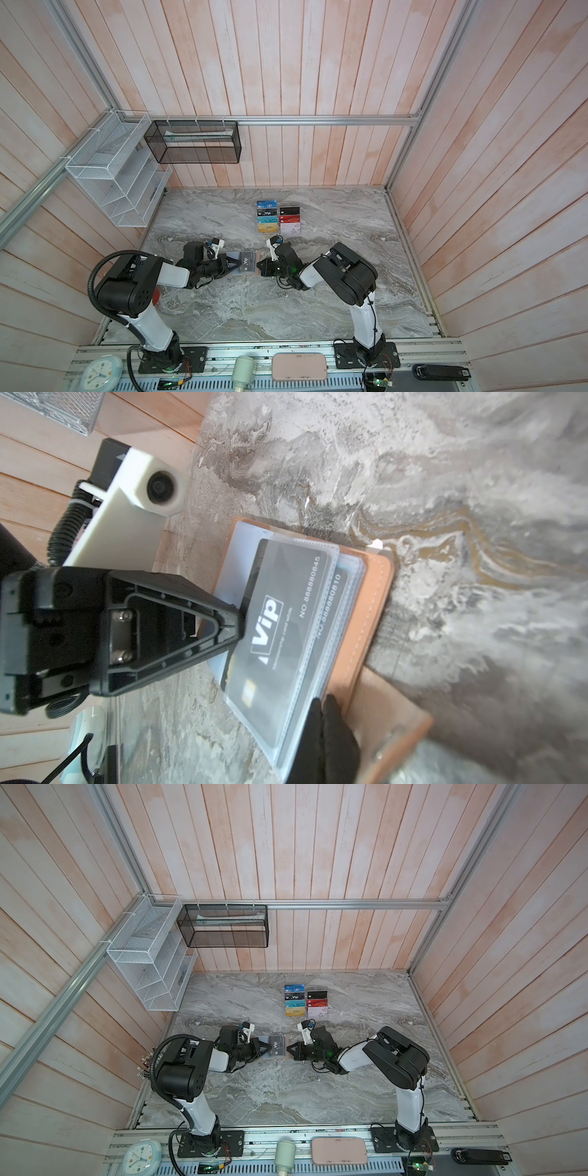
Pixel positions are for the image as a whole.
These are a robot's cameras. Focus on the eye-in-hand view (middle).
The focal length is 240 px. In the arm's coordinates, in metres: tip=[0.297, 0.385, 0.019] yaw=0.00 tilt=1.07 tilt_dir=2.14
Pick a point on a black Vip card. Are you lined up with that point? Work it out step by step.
Black Vip card: at (278, 623)
Where the gripper would land, going straight down: (335, 707)
Offset right in the image ≈ -0.024 m
Offset up in the image ≈ 0.035 m
Image right, in the arm's axes = (cos(yaw), sin(yaw)) = (cos(0.00), sin(0.00)) = (1.000, 0.000)
Image up, in the arm's axes = (-sin(yaw), cos(yaw)) = (0.000, 1.000)
Move = offset right × image right + offset up × image up = -0.024 × (1.000, 0.000) + 0.035 × (0.000, 1.000) = (-0.024, 0.035) m
Target = tip + move = (0.297, 0.385) + (-0.024, 0.035) = (0.273, 0.420) m
Distance to move = √((-0.024)² + 0.035²) = 0.042 m
Lined up (within 0.02 m)? 0.042 ≥ 0.02, so no
